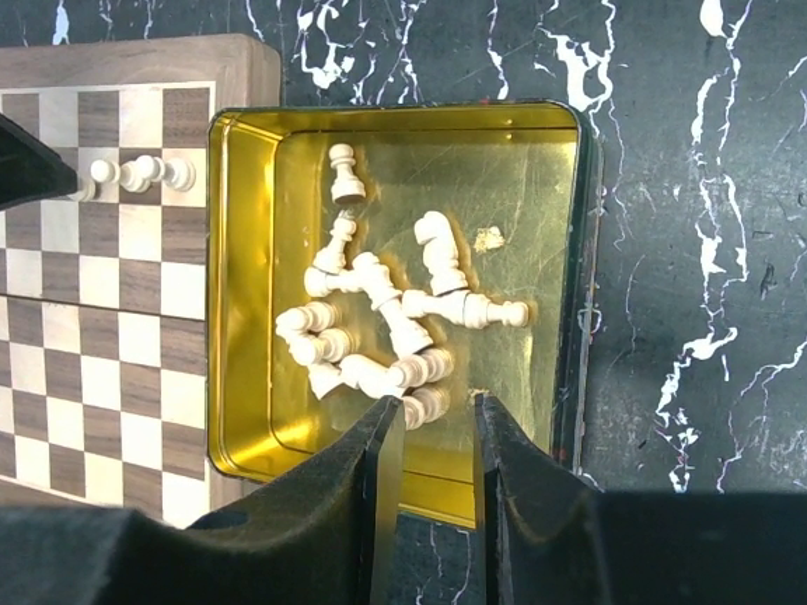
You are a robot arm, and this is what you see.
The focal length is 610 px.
| depth to the shiny gold tray at [492, 163] (cm) | 27.8 |
| the shiny gold tray at [492, 163] lateral position vs fingertips (cm) | 2.2 right |
| the board at [51, 294] side-to-side offset (cm) | 23.4 left |
